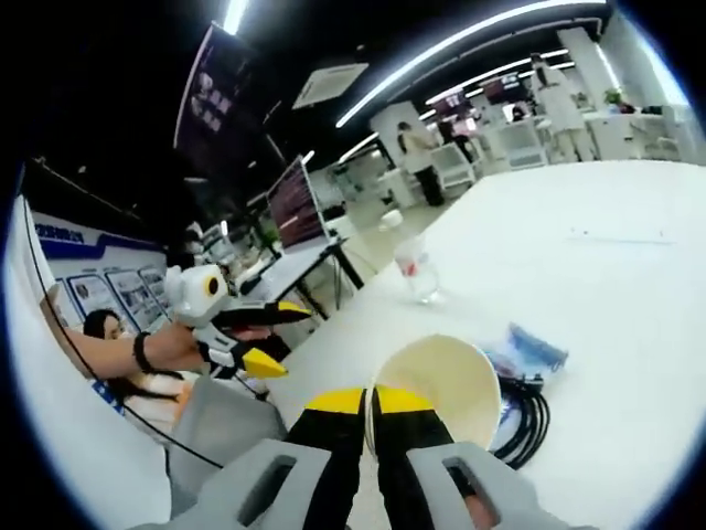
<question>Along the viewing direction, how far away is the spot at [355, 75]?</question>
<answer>85.4 in.</answer>
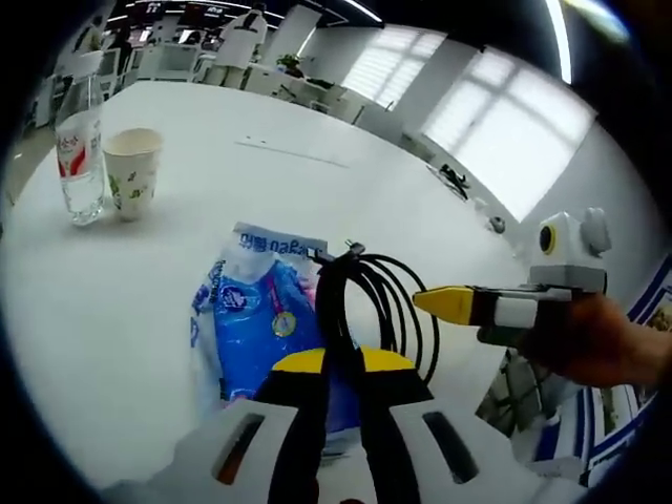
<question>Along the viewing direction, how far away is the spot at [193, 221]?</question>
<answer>8.1 in.</answer>
